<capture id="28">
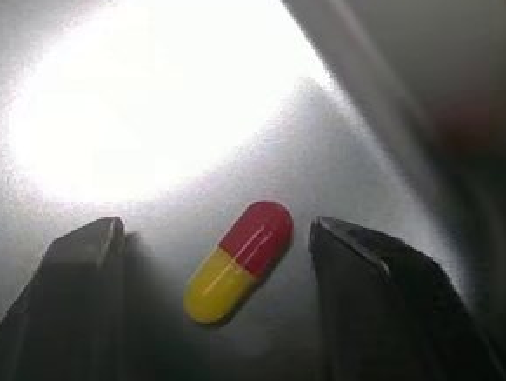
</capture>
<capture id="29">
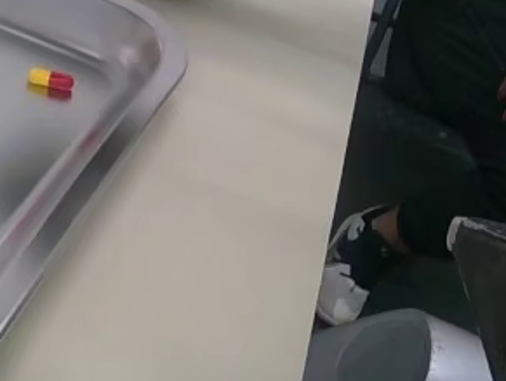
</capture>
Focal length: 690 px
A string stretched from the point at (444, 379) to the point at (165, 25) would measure 9.2 in.
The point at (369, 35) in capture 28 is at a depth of 4.2 in.
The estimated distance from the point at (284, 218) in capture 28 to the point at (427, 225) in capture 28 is 0.8 in.
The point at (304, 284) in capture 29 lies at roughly 10.3 in from the camera.
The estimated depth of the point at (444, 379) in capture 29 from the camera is 14.9 in.
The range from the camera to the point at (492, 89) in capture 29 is 38.9 in.
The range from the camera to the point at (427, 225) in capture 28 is 4.2 in.
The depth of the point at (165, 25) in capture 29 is 12.4 in.
